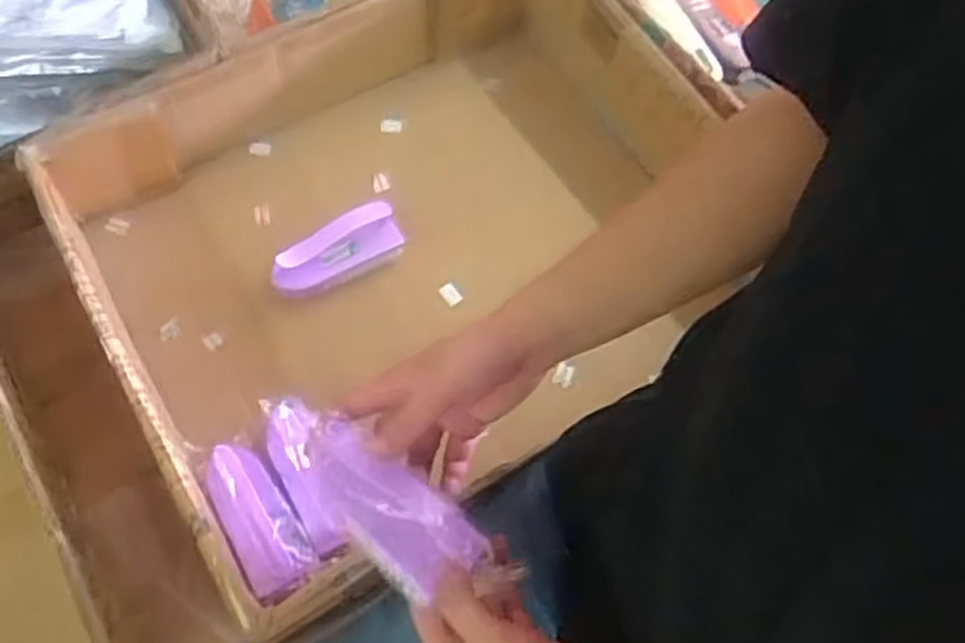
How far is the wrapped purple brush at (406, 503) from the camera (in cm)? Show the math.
Edges: (321, 416), (468, 571)
Physical size across the view ≈ 14.1 cm
Apparent size = sqrt((468 - 321)^2 + (571 - 416)^2) = 214 px
Focal length ≈ 800 px
Distance from the camera = focal length * physical size / apparent size = 800 * 14.1 / 214 = 52.7 cm
